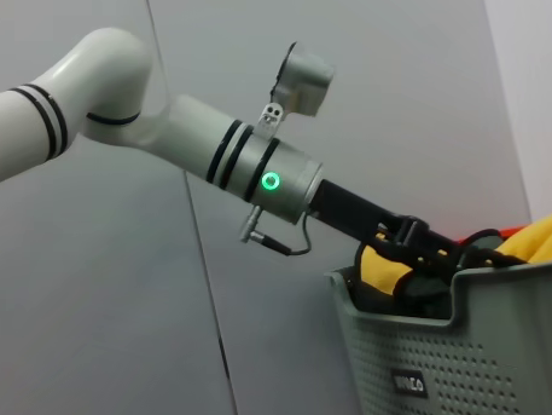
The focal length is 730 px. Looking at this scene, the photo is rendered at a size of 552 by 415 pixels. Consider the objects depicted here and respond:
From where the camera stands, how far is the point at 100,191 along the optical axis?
73.2 centimetres

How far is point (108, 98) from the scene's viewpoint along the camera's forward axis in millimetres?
546

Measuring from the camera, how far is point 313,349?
0.77m

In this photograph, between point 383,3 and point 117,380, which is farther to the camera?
point 383,3

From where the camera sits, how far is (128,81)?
1.790 feet

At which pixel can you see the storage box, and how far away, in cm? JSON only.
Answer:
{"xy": [488, 373], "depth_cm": 49.8}

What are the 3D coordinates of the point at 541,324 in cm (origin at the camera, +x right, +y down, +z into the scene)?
(16.1, 7.1, 45.4)

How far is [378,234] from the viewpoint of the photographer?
0.59 m

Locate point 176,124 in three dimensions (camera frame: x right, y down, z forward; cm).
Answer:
(-8.0, -6.8, 59.0)

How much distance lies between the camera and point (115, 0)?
75.0 cm

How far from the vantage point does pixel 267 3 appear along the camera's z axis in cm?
79.5

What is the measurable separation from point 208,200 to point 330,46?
0.22 meters

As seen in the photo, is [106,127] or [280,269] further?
[280,269]

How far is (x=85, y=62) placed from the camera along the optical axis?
527 mm

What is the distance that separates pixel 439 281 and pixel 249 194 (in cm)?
16.4

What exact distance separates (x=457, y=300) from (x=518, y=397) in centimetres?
7.1

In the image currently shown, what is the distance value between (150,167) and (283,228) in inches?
5.99

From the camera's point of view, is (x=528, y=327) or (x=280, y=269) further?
(x=280, y=269)
